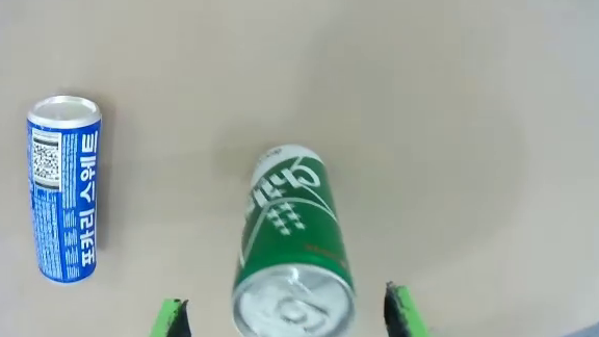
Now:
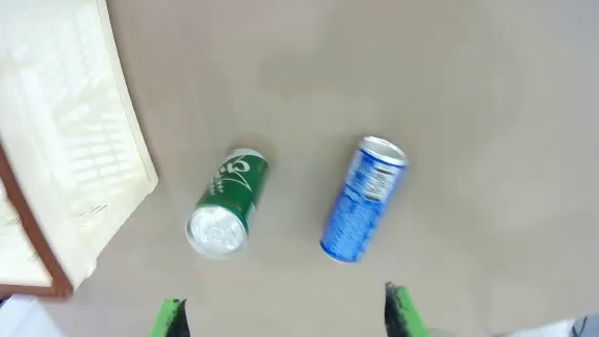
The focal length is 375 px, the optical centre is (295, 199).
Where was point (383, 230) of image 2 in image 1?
[126, 235]
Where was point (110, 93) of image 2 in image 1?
out of view
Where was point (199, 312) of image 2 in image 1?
out of view
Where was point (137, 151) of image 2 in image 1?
out of view
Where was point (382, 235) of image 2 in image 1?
[128, 243]
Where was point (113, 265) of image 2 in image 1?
out of view
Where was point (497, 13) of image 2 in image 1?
out of view
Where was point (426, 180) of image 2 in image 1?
[161, 155]
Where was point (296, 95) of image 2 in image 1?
out of view
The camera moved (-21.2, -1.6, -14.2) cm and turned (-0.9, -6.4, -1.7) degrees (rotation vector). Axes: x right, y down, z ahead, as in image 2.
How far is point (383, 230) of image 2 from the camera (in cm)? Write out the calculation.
Match in image 1: (126, 235)
Lens distortion: too large to triangulate
Depth ≈ 44.1 cm
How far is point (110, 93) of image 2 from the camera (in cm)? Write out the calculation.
Match in image 1: out of view, so can't triangulate
Depth ≈ 35.1 cm
